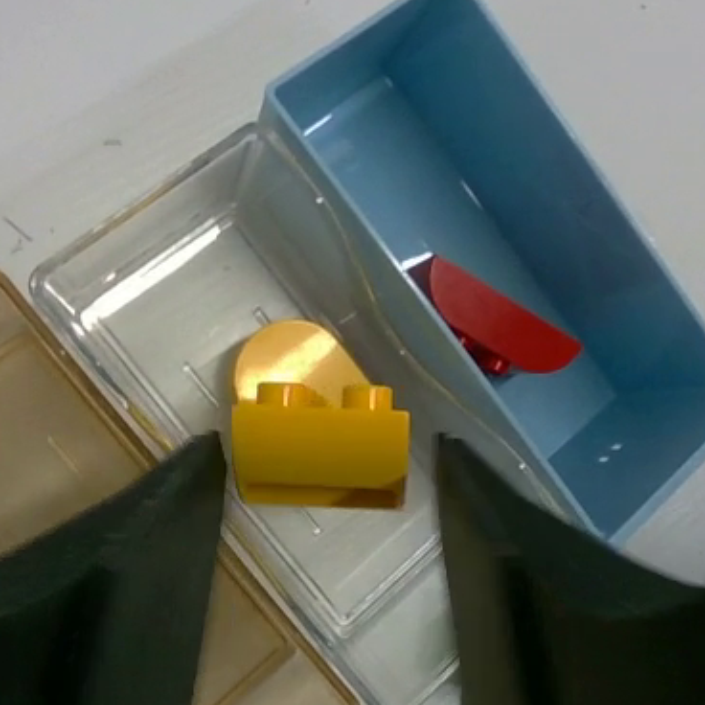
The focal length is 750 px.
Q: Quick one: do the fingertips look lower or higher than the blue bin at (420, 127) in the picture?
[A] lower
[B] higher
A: [A] lower
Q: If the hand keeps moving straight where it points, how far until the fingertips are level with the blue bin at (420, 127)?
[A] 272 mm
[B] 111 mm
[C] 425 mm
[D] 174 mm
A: [D] 174 mm
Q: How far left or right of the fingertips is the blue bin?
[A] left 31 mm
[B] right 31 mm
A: [B] right 31 mm
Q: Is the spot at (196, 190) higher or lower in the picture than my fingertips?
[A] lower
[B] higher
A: [B] higher
